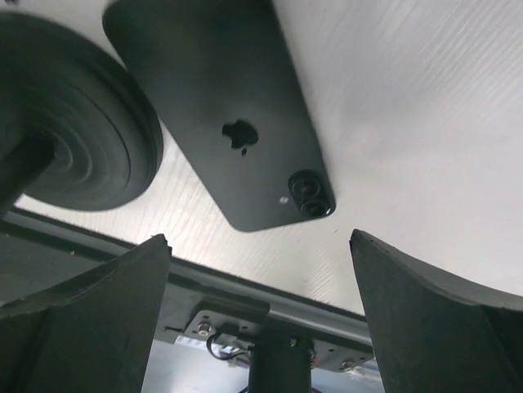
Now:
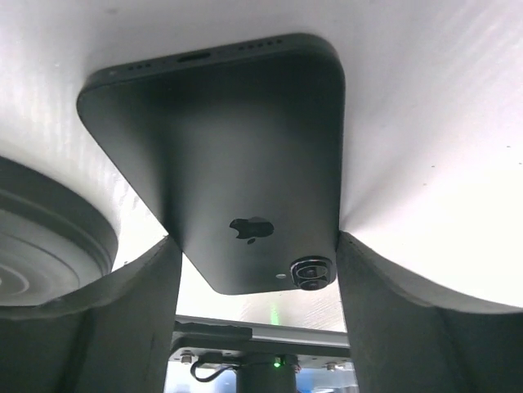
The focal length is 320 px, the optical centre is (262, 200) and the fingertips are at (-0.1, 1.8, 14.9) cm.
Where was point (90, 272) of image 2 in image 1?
[140, 163]
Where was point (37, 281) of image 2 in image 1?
[99, 165]
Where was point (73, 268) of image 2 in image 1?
[129, 155]
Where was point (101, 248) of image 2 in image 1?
[150, 135]
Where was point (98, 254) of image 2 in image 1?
[149, 142]
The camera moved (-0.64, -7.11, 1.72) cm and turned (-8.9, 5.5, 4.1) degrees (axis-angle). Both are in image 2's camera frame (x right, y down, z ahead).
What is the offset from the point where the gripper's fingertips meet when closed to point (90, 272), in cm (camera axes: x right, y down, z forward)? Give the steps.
Match in image 1: (140, 163)
Lens distortion: small
Corrected for the turn = (140, 163) rotated by (8.9, -5.5, -4.1) degrees = (95, 119)
Disparity in y = 119 − 272 = -153 px
Pixels from centre = 119 − 200 = -81 px
Depth = (focal length × move down − pixels from centre × move ahead) ÷ disparity = (320 × (-7.11) − (-81) × 1.72) ÷ (-153) = (-2275.2 − (-139.32)) ÷ (-153) = -2135.88 ÷ (-153) = 14.0 cm
Right of the camera = (x − centre x) × depth ÷ focal length = (90 − 262) × 14.0 ÷ 320 = -7.5 cm
Down from the camera = (y − centre y) × depth ÷ focal length = (272 − 200) × 14.0 ÷ 320 = 3.1 cm
Offset = (right, down, depth) − fingertips = (-7.5, 3.1, 14.0) − (-0.1, 1.8, 14.9) = (-7.4, 1.3, -0.9) cm
Would closing now pinch that exact spot? no
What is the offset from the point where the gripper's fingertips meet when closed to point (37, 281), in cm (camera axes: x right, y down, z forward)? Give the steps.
Match in image 1: (99, 165)
Lens distortion: small
Corrected for the turn = (99, 165) rotated by (8.9, -5.5, -4.1) degrees = (49, 124)
Disparity in y = 124 − 281 = -157 px
Pixels from centre = 124 − 200 = -76 px
Depth = (focal length × move down − pixels from centre × move ahead) ÷ disparity = (320 × (-7.11) − (-76) × 1.72) ÷ (-157) = (-2275.2 − (-130.72)) ÷ (-157) = -2144.48 ÷ (-157) = 13.7 cm
Right of the camera = (x − centre x) × depth ÷ focal length = (37 − 262) × 13.7 ÷ 320 = -9.6 cm
Down from the camera = (y − centre y) × depth ÷ focal length = (281 − 200) × 13.7 ÷ 320 = 3.5 cm
Offset = (right, down, depth) − fingertips = (-9.6, 3.5, 13.7) − (-0.1, 1.8, 14.9) = (-9.5, 1.7, -1.2) cm
Would closing now pinch that exact spot? no
